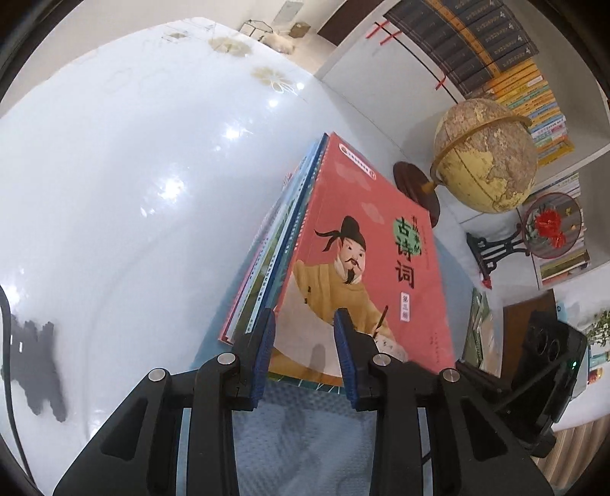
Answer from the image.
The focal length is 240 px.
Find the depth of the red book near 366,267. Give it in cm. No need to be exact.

Approximately 18 centimeters

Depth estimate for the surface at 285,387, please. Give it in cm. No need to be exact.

Approximately 15 centimeters

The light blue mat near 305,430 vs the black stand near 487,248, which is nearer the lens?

The light blue mat

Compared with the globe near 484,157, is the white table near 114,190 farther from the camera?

Nope

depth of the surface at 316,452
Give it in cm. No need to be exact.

Approximately 14 centimeters

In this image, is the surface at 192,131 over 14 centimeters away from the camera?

Yep

